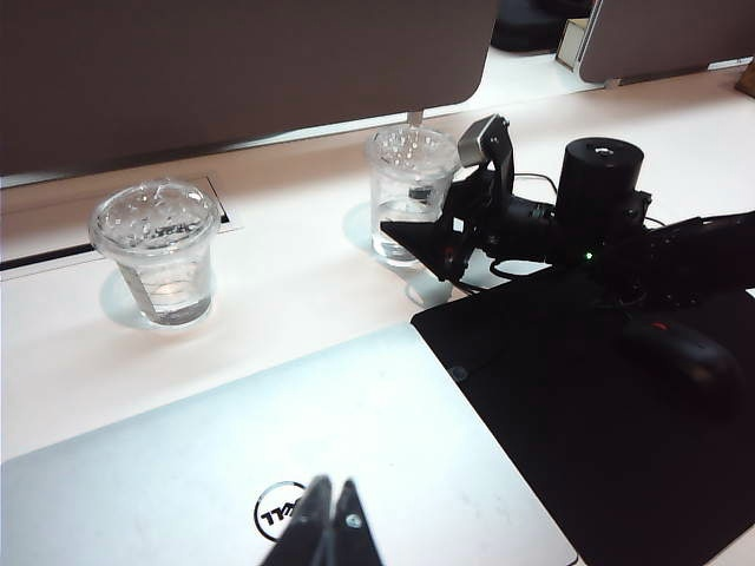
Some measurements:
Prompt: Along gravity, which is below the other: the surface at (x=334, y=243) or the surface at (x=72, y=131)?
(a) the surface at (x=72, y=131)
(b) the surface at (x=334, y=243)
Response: (b) the surface at (x=334, y=243)

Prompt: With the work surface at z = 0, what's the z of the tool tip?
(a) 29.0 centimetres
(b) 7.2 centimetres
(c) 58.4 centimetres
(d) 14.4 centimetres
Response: (a) 29.0 centimetres

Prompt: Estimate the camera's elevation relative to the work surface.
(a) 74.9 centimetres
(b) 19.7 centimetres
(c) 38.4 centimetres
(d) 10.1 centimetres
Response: (c) 38.4 centimetres

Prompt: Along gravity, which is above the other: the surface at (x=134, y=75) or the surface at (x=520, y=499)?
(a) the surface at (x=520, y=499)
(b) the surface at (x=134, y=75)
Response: (b) the surface at (x=134, y=75)

